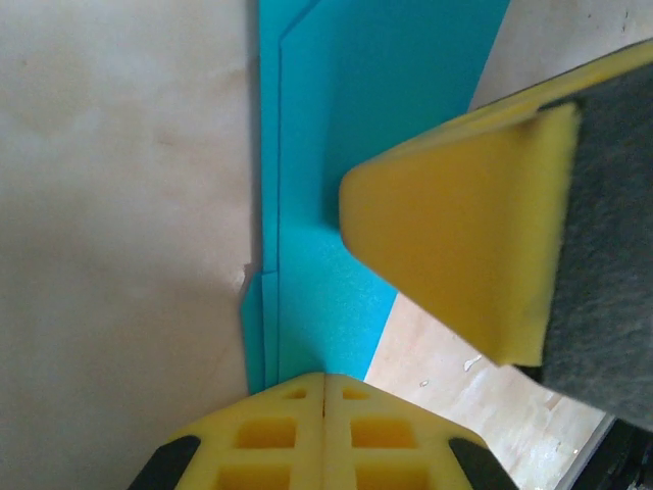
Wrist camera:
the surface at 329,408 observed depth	7.4 centimeters
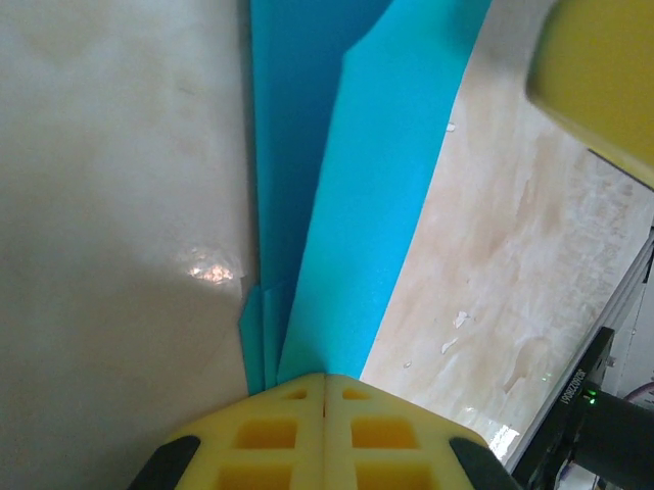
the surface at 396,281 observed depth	10.7 centimeters
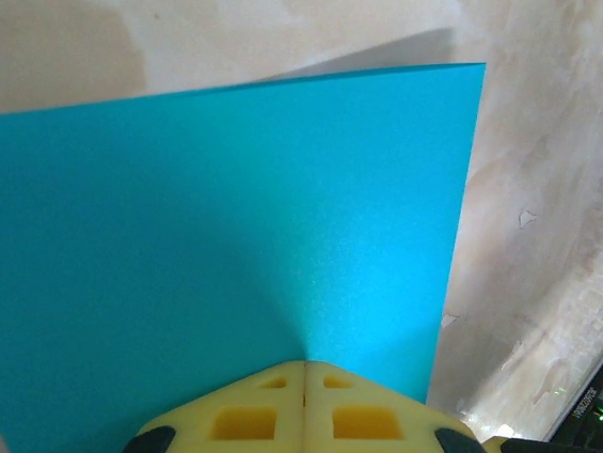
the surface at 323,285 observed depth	8.6 centimeters
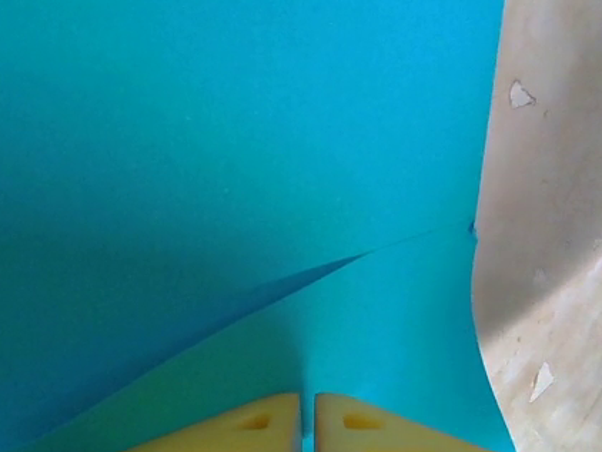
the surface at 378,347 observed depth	10.6 centimeters
